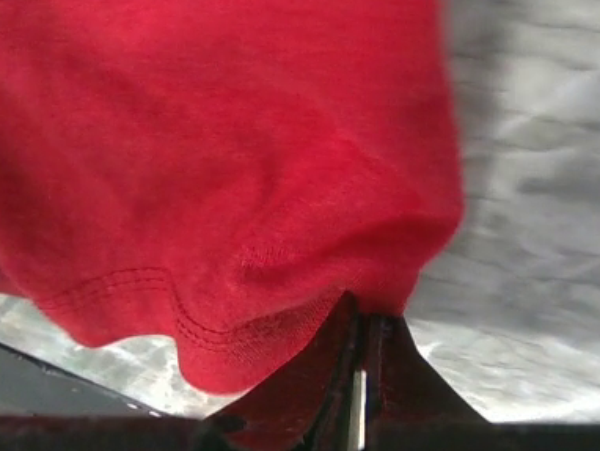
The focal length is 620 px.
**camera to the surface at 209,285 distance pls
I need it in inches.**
6.3 inches

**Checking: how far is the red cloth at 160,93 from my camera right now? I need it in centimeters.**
12.2 centimeters

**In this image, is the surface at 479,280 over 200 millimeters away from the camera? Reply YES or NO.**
NO

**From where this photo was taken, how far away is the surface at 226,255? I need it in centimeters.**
14.9 centimeters

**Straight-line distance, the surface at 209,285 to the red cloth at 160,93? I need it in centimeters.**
5.5 centimeters

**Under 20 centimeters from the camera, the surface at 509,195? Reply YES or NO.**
YES

